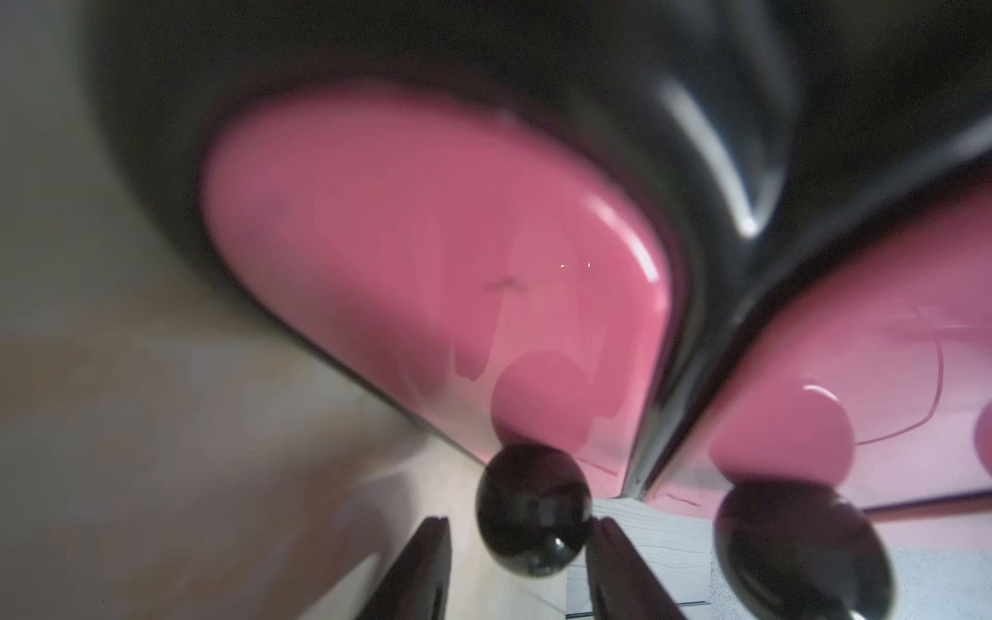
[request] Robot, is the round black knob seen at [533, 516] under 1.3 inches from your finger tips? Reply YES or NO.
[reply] YES
